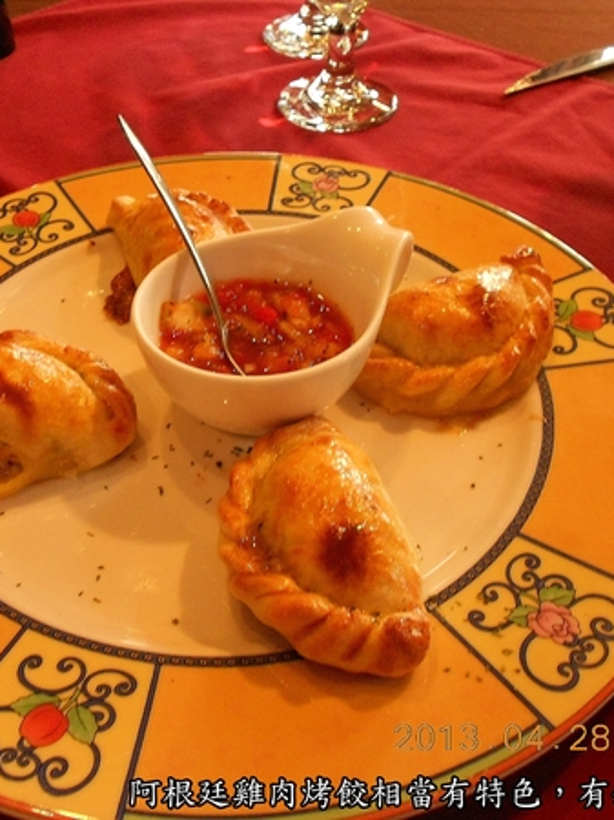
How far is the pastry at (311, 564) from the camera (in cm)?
22.4
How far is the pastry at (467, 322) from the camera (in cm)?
28.6
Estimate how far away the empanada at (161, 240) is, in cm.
32.2
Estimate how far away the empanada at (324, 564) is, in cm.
22.4
